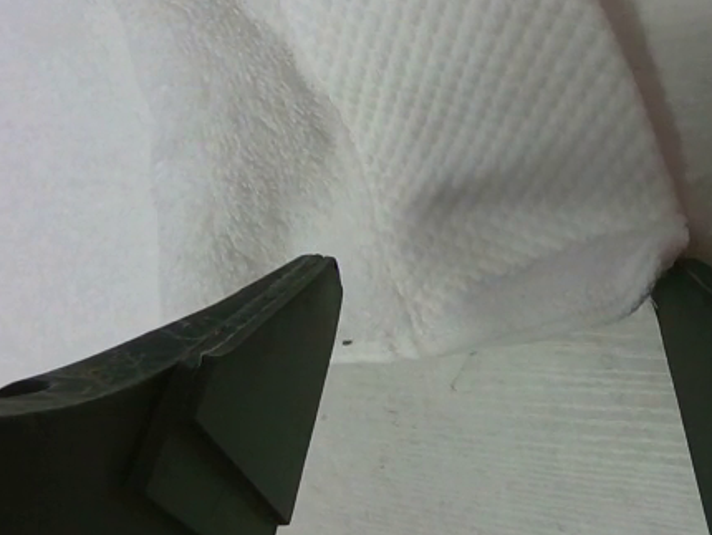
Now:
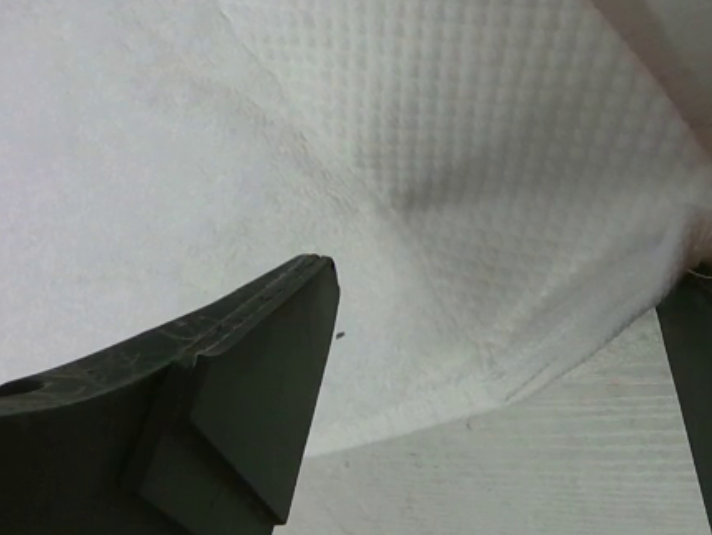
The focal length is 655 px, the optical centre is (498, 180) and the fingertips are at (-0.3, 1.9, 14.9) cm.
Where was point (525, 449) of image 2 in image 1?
[508, 416]
